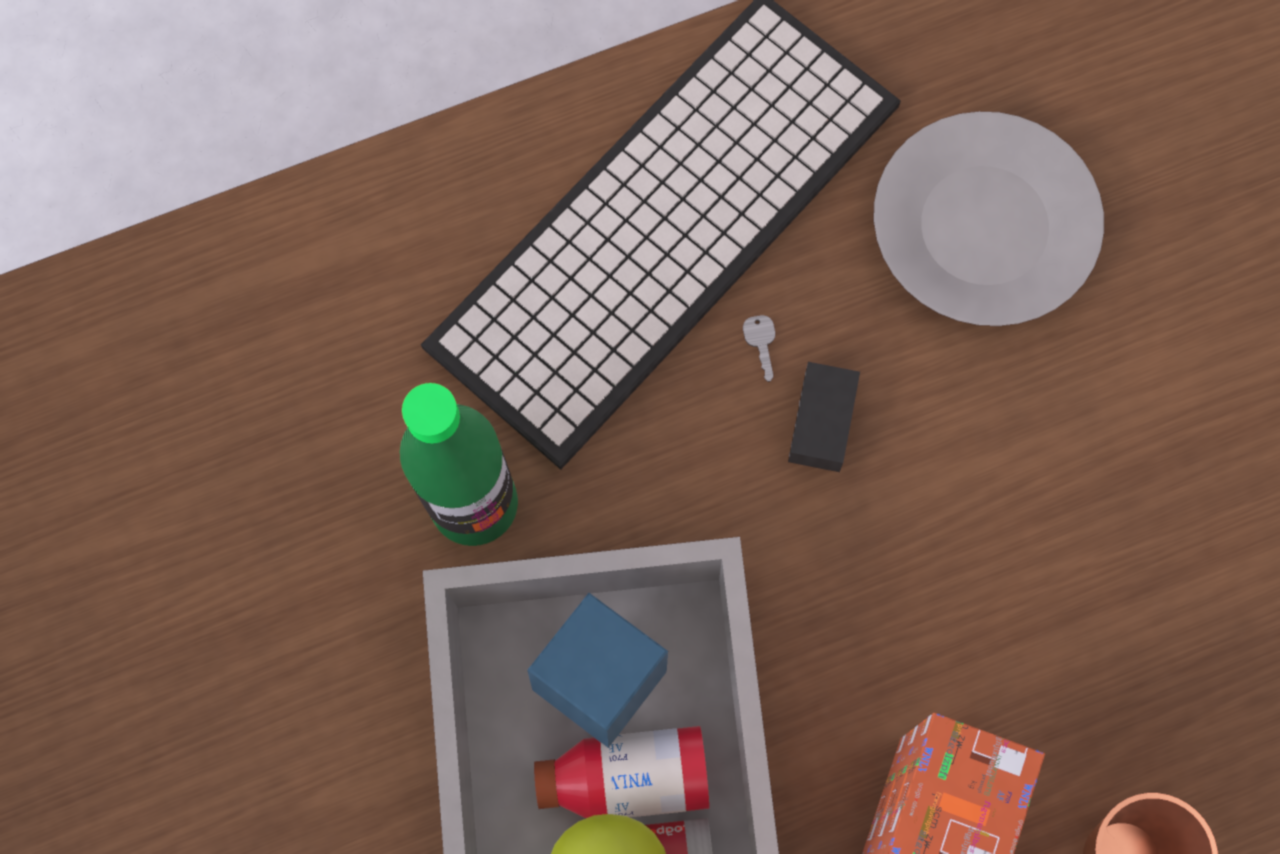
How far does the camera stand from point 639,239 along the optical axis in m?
1.24

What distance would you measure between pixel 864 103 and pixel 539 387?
0.31 m

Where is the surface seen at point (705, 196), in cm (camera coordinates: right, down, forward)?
(4.6, -16.1, 124.9)

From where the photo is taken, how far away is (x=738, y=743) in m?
1.16

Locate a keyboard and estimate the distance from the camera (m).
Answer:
[659, 229], 1.243 m

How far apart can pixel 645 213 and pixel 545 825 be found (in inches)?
16.55

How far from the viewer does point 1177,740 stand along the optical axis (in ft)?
3.81

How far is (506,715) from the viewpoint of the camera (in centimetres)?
117.1

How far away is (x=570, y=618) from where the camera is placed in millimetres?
1087

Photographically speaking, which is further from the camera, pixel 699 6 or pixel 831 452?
pixel 699 6

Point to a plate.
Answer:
[988, 218]

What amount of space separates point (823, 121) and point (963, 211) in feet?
0.38

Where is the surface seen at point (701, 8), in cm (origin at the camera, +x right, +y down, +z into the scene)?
(7.6, -51.5, 220.6)

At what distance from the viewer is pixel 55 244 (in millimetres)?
2138

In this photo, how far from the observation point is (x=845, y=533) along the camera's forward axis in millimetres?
1202

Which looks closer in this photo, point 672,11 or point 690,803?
point 690,803

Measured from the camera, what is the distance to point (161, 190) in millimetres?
2154

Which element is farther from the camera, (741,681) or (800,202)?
(800,202)

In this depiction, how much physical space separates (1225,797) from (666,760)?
364mm
